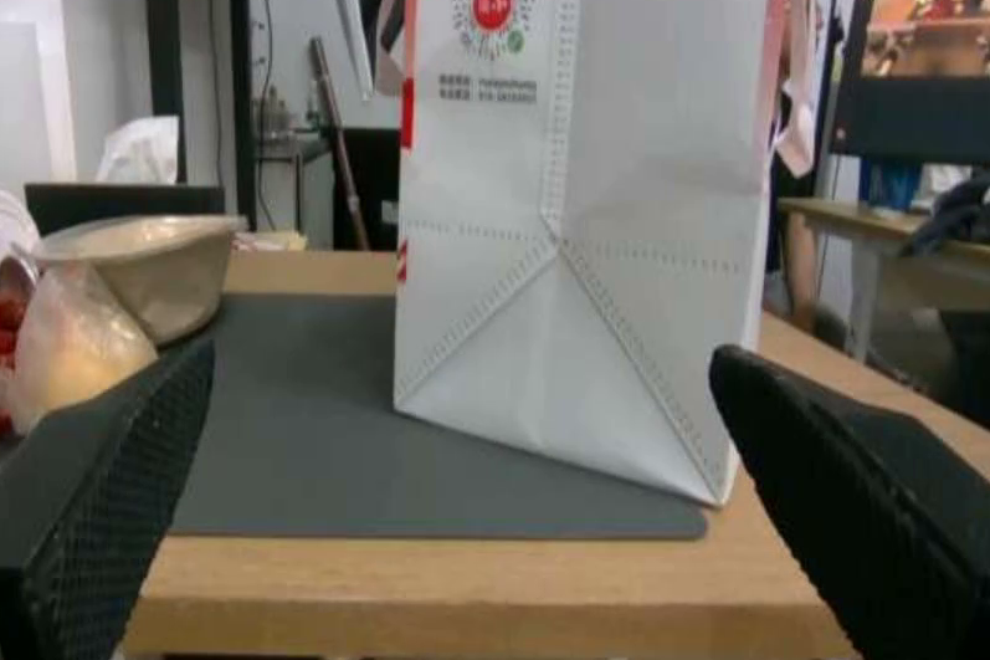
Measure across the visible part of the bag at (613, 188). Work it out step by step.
True span ~ 18.8 cm
Edge pixels: (401, 180), (768, 194)
Span in pixels = sqrt((768 - 401)**2 + (194 - 180)**2) = 367 px
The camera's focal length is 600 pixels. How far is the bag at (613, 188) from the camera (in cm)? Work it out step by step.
Depth = focal length * true span / span in pixels = 600 * 18.8 / 367 = 30.7 cm
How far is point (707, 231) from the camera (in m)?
0.280
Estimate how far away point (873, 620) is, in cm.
8.2
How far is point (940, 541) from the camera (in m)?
0.072
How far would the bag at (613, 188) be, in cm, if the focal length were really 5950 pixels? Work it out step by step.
Depth = focal length * true span / span in pixels = 5950 * 18.8 / 367 = 304.8 cm
